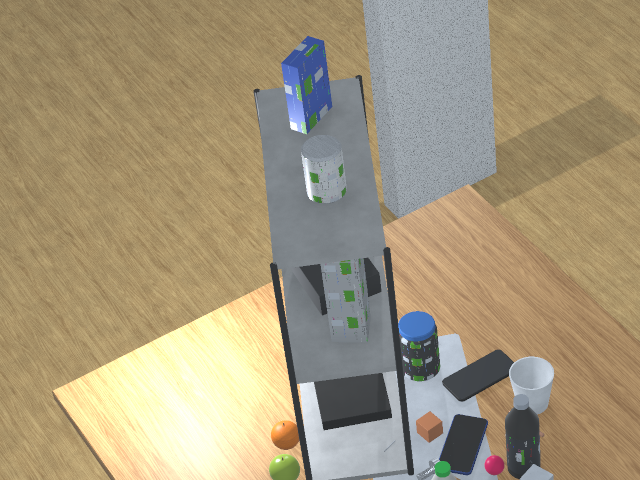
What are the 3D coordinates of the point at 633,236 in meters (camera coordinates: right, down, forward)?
(0.867, -0.010, 5.138)

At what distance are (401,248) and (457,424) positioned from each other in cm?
55.3

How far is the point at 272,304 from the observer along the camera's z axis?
13.504 feet

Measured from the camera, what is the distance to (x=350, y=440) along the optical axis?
3.786 metres

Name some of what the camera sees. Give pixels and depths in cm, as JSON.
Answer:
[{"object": "phone", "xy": [463, 443], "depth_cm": 375.6}]

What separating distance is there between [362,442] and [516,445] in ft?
1.109

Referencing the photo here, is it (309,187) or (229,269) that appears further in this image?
(229,269)

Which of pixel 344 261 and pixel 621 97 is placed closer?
pixel 344 261

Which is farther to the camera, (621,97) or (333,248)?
(621,97)

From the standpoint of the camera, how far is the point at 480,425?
3.786m

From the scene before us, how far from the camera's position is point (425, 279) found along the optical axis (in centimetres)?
412.4

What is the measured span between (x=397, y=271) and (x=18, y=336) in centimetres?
139.4

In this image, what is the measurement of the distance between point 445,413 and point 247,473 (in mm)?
427

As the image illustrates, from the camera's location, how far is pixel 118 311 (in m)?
5.132

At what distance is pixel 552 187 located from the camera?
531.9 cm

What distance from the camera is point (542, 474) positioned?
11.903ft

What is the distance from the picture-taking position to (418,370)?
3872 mm

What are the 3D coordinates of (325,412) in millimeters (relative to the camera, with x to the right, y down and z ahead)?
(11, 354, 3813)
